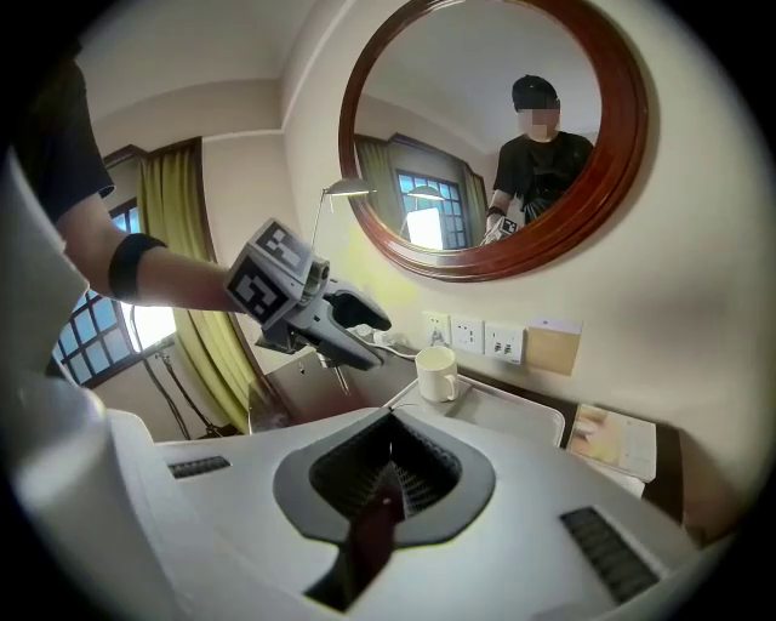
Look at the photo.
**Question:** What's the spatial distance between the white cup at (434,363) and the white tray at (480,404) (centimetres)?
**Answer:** About 13.2 centimetres.

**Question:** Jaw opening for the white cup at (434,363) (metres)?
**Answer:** About 0.073 metres.

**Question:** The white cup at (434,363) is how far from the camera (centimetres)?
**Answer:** About 35.4 centimetres.

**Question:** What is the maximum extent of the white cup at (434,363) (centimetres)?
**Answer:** About 11.8 centimetres.

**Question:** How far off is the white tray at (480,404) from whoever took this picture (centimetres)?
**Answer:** About 32.9 centimetres.

